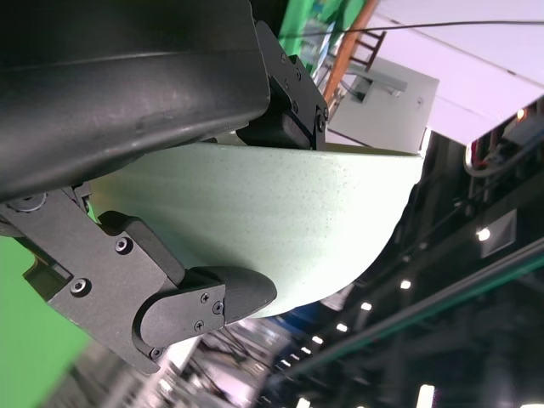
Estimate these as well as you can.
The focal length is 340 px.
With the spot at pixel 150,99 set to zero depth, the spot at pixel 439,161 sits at 17.6 ft.
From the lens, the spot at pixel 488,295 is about 11.8 ft away.
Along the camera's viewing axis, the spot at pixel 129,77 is 0.2 ft out.
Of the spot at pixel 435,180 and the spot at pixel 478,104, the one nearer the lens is the spot at pixel 478,104.
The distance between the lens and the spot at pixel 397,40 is 5.9 ft.
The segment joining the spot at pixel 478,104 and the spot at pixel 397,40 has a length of 2.1 ft.
